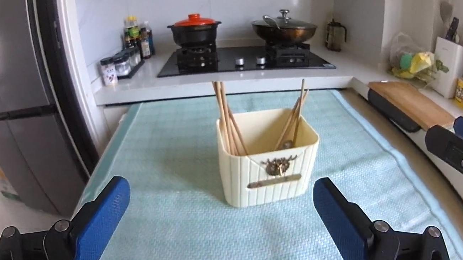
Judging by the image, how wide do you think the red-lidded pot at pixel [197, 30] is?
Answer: around 0.200 m
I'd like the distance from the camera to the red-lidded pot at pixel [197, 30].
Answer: around 0.887 m
